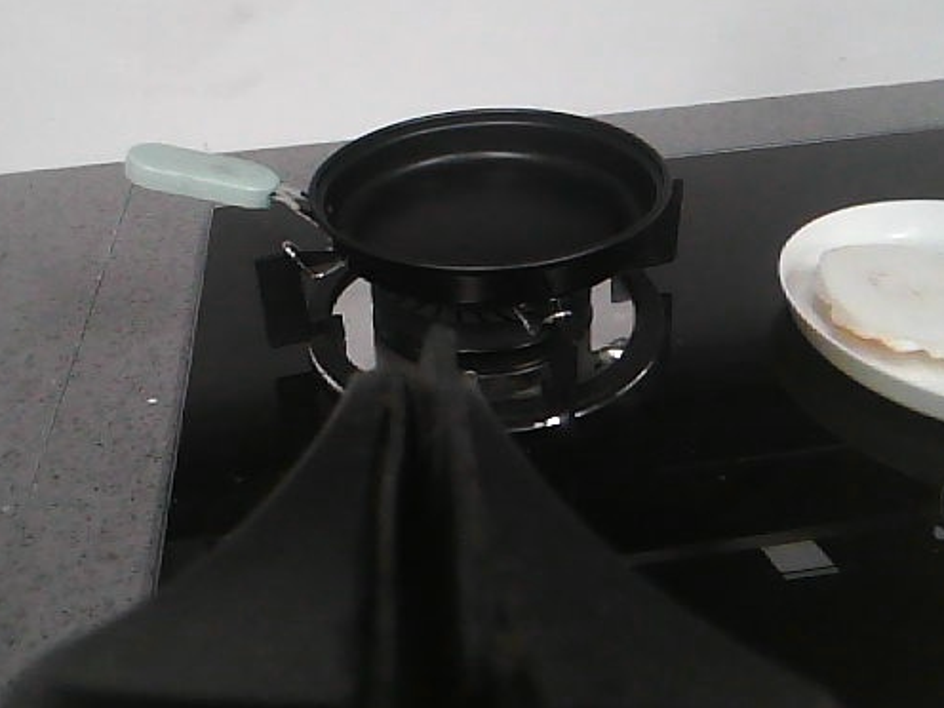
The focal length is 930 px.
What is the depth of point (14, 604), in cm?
34.3
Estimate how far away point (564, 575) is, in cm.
7.3
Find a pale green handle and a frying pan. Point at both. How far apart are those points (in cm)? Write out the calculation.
Pale green handle: at (206, 176), depth: about 39.7 cm
Frying pan: at (486, 204), depth: about 46.8 cm
Gap across the image: about 12.4 cm
Depth gap = 46.8 - 39.7 = 7.1 cm
Distance = sqrt(gap across the image^2 + depth gap^2) = sqrt(12.4^2 + 7.1^2) = 14.3 cm
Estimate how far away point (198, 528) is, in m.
0.366
